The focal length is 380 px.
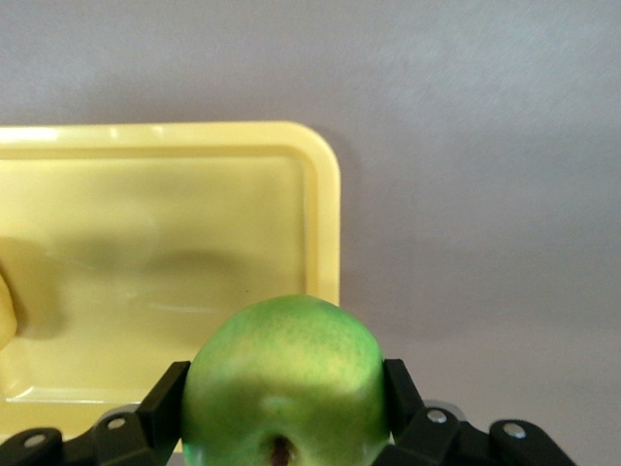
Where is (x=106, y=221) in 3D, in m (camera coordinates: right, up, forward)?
(-0.155, 0.010, 0.279)

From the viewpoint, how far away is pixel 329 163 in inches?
9.25

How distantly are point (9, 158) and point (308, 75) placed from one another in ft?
0.72

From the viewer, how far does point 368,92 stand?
250mm

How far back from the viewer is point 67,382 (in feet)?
1.06

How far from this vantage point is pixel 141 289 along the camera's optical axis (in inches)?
11.64

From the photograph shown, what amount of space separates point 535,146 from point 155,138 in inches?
9.98

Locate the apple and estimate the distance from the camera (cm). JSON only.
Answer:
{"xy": [286, 383], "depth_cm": 12.0}

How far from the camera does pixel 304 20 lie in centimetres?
24.0

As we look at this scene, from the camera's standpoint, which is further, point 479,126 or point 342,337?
point 479,126

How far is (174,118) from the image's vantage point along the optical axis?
0.26 metres

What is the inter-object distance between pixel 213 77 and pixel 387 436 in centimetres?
23.3

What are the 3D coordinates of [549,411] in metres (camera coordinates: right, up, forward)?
(0.202, -0.150, 0.317)

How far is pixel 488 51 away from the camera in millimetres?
240

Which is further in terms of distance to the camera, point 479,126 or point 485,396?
point 485,396

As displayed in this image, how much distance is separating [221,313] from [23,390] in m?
0.19

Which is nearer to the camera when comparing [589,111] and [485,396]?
[589,111]

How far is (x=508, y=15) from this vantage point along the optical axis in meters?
0.23
